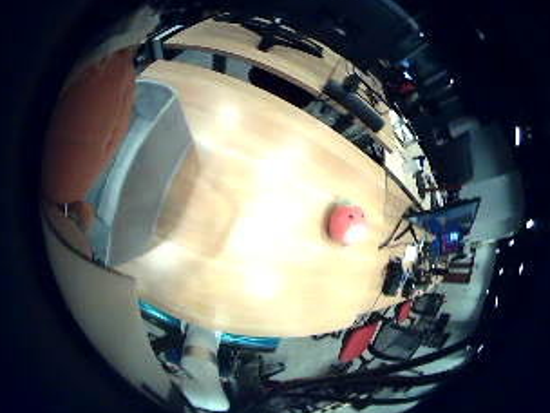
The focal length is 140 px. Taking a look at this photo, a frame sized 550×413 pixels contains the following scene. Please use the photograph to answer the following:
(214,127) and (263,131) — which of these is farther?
(263,131)

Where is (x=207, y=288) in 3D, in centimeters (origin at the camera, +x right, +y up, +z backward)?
(-16.9, -20.9, -29.6)

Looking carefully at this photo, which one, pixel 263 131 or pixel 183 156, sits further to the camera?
pixel 263 131

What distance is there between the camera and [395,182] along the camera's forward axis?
2.157ft

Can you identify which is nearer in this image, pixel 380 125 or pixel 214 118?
pixel 214 118

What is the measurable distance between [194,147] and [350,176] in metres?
0.510

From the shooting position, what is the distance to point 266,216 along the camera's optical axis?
0.351 m

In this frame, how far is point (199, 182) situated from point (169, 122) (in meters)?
0.156

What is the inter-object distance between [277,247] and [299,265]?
8.5 centimetres

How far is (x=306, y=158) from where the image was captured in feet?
1.295

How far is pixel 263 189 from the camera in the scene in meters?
0.352

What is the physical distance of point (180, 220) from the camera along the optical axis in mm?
290

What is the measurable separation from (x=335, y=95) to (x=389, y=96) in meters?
1.450

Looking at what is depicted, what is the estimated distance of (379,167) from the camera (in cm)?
50.8

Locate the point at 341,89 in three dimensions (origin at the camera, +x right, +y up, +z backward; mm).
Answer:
(224, 394, -322)

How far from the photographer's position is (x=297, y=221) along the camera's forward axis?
1.228 ft

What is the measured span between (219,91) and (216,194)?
33.8cm

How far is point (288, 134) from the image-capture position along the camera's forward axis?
0.382 m

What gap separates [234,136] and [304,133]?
229mm

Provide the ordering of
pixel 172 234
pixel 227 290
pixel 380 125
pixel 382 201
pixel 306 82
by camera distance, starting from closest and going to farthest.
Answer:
pixel 172 234 → pixel 227 290 → pixel 306 82 → pixel 380 125 → pixel 382 201

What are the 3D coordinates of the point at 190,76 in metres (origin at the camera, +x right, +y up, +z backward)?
(-0.315, 0.432, -0.293)

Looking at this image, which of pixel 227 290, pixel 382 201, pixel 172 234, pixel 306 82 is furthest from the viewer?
pixel 382 201

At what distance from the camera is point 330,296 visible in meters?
0.392
